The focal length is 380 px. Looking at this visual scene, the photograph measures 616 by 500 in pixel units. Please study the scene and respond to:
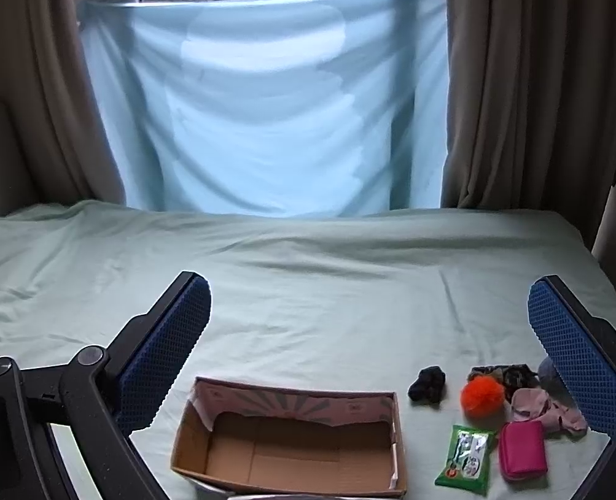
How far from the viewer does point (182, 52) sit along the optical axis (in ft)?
3.362

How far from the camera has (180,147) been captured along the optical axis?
1240mm

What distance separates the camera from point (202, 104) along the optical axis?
1123mm

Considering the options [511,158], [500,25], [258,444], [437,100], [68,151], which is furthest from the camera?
[68,151]

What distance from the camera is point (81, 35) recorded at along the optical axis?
100.0 centimetres

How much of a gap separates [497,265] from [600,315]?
28.2 cm

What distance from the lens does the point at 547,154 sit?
2.926 ft

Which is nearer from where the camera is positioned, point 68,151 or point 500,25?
point 500,25

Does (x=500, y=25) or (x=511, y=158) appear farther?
(x=511, y=158)

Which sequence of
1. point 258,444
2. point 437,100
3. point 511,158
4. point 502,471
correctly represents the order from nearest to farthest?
point 502,471
point 258,444
point 511,158
point 437,100

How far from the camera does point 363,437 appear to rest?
22.38 inches

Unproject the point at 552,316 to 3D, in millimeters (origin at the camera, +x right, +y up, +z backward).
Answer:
(71, -24, -96)

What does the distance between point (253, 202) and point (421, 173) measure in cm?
58.5

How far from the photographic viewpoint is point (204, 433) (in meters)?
0.566

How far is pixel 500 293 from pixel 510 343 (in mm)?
140

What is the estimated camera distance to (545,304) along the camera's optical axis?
10.0 centimetres

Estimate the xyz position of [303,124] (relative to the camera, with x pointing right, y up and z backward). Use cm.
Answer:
(-2.0, 38.2, -111.6)

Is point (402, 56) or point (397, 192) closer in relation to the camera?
point (402, 56)

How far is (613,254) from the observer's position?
0.868 m

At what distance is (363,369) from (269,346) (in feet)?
0.619

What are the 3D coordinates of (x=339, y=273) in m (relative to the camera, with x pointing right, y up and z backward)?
(0.073, -0.056, -0.881)

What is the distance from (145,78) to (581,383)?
1.336 meters

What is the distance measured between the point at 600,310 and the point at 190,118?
128.8 centimetres
